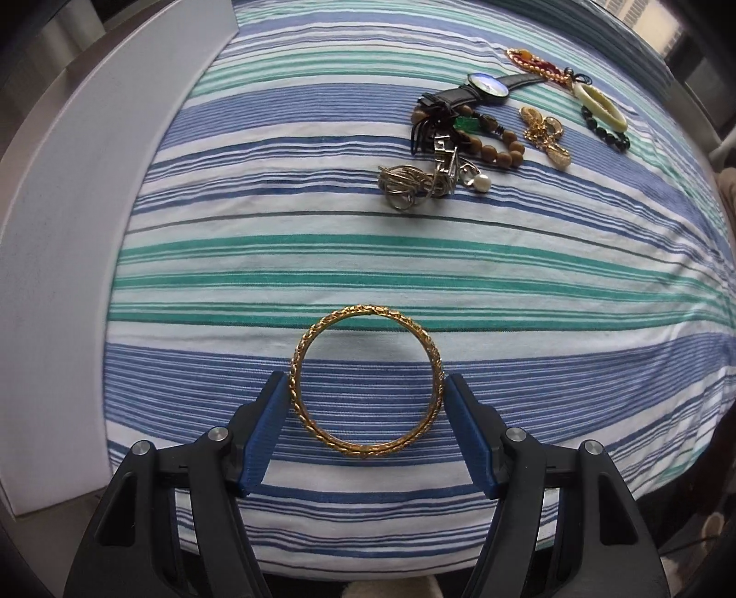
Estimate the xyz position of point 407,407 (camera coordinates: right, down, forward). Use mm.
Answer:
(20, 49, 127)

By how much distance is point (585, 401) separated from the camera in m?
0.128

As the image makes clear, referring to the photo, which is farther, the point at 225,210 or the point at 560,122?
the point at 560,122

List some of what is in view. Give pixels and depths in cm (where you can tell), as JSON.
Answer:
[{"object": "dark green bead bracelet", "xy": [604, 131]}, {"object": "green stone", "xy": [466, 123], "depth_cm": 15.5}]

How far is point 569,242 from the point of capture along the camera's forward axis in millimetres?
149

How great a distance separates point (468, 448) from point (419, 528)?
0.076m

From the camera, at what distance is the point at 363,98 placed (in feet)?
0.549

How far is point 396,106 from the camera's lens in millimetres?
167

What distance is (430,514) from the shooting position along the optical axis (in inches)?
4.50

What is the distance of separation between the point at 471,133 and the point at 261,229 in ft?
0.508

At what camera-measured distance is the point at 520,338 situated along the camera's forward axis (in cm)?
13.6

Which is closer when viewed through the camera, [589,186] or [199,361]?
[199,361]

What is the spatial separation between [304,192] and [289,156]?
0.031m

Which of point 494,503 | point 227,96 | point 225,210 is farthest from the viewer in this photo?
point 227,96

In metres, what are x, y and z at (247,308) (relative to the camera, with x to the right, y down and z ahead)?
(-0.060, 0.002, 0.134)

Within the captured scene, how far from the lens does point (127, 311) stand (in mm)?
130

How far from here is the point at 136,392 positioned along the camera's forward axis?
0.397 ft

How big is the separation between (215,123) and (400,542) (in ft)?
0.992
